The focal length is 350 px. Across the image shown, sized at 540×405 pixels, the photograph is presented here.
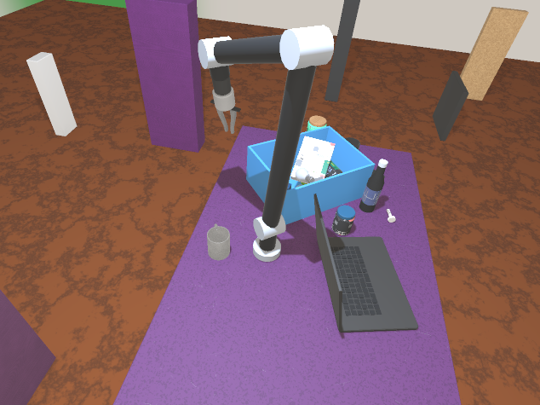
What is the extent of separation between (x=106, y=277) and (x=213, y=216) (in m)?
1.046

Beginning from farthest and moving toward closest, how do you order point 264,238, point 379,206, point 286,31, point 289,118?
point 379,206
point 264,238
point 289,118
point 286,31

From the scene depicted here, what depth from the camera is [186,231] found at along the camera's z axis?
7.465ft

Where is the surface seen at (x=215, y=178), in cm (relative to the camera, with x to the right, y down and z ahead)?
(-41.7, -18.5, 268.5)

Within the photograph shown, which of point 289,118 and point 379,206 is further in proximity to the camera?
point 379,206

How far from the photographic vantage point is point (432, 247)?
92.21 inches

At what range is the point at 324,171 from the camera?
1338mm

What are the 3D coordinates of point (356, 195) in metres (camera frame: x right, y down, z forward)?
(0.353, -0.028, 1.434)

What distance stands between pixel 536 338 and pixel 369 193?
4.712 ft

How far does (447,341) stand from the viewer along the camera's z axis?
1030mm

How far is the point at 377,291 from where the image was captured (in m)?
1.122

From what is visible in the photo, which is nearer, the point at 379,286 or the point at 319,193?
the point at 379,286

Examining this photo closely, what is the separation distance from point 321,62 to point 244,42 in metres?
0.214

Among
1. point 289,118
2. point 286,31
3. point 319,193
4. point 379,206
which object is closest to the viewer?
point 286,31

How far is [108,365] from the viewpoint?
1.637m

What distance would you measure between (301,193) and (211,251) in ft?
1.228

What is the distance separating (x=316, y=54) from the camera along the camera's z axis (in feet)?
2.203

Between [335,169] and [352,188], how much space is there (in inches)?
4.22

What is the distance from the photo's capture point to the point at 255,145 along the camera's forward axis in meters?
1.385

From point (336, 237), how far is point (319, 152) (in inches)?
13.35

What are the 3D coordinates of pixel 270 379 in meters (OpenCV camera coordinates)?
(0.001, 0.462, 0.912)

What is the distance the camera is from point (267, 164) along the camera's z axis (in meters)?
1.489
